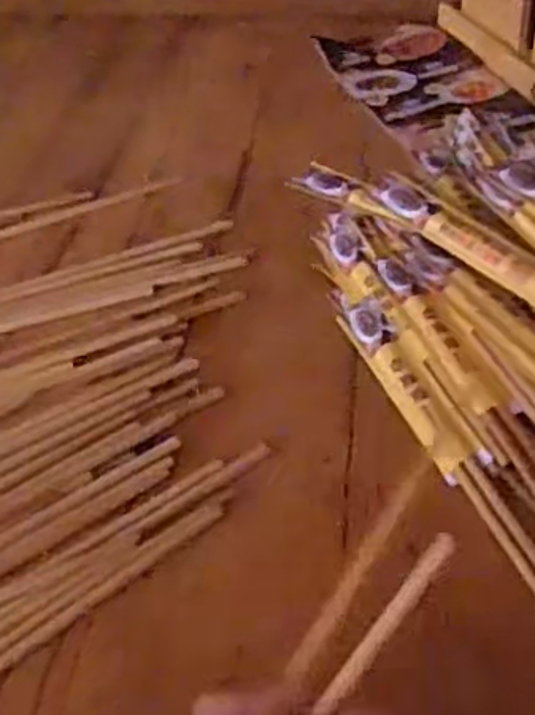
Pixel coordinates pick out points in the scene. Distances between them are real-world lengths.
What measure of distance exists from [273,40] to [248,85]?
122 mm

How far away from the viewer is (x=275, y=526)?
1.773 feet

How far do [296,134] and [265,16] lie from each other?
31.8cm

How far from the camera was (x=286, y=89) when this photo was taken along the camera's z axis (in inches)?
36.61

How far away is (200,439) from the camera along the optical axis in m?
0.590

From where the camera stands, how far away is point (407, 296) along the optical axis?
0.623 metres

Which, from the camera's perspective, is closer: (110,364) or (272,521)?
(272,521)

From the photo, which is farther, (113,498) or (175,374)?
(175,374)

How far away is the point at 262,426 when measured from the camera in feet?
1.959

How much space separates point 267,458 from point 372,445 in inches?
2.56

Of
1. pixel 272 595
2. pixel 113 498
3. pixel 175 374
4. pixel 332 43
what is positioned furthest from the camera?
pixel 332 43

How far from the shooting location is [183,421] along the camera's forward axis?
0.600m

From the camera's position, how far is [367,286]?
26.05 inches

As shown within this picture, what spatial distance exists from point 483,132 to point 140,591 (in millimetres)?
457

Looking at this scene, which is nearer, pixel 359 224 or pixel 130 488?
pixel 130 488

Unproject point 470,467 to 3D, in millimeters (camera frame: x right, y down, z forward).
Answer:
(118, 64, 549)

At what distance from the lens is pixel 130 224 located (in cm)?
77.7

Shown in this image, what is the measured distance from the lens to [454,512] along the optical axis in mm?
536

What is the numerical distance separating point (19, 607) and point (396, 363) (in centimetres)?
26.5

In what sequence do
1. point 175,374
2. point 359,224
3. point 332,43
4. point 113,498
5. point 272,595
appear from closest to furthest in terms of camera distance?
1. point 272,595
2. point 113,498
3. point 175,374
4. point 359,224
5. point 332,43

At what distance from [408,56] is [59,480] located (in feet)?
2.071

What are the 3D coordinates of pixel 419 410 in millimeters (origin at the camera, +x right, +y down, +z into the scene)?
(95, 33, 588)

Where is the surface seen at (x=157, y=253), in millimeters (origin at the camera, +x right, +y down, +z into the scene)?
(-86, -82, 744)
